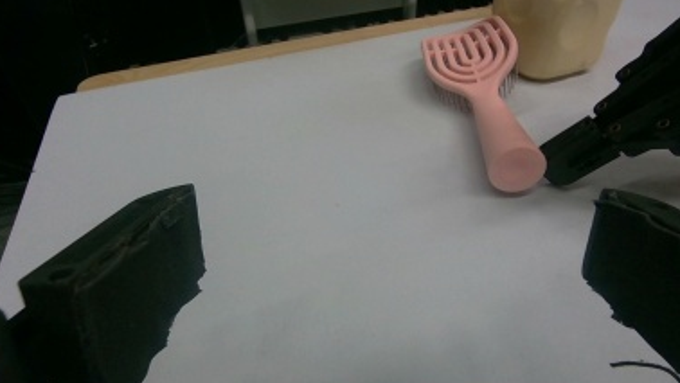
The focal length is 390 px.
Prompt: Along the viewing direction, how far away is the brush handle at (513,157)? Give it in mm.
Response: Roughly 218 mm.

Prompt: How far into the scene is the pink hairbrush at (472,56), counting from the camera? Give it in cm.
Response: Close to 32.2 cm.

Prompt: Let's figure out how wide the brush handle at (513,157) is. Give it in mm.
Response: Around 26 mm across.

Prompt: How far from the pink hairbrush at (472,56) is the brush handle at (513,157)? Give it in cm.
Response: Estimated: 13.9 cm.

